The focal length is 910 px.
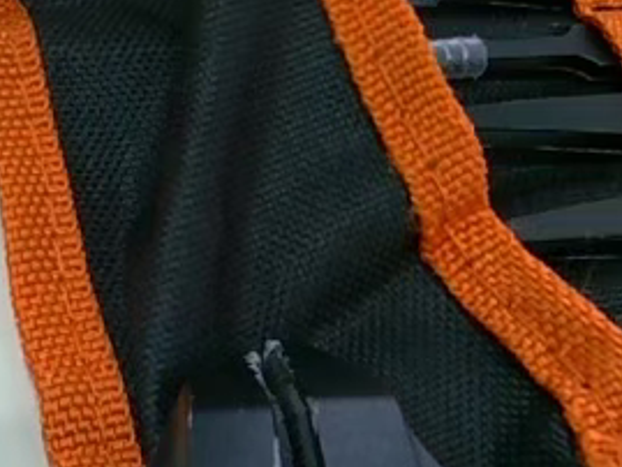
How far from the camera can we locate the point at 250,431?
0.072 metres

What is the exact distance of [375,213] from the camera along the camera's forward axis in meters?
0.114

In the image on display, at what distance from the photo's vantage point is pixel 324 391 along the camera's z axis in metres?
0.078

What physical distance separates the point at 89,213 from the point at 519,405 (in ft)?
0.177

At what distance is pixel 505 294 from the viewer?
0.365 feet

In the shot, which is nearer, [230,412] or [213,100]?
[230,412]

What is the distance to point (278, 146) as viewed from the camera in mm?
114

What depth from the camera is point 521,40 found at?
0.140m

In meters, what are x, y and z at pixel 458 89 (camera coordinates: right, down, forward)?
(0.020, -0.020, 0.133)

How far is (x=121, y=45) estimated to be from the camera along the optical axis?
0.395 ft

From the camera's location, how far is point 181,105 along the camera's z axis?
11.5cm

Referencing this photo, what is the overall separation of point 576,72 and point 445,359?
57 millimetres

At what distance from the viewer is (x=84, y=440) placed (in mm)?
97

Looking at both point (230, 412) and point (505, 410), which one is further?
point (505, 410)

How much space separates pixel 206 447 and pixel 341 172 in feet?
0.171

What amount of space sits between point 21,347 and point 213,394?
0.126 ft

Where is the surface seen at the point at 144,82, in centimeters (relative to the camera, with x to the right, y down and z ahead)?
(-2.1, -1.9, 11.8)

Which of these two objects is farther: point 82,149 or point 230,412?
point 82,149

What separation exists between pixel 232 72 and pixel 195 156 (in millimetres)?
13

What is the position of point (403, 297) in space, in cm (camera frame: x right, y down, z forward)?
(1.1, 0.8, 11.2)

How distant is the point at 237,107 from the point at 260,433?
53 mm
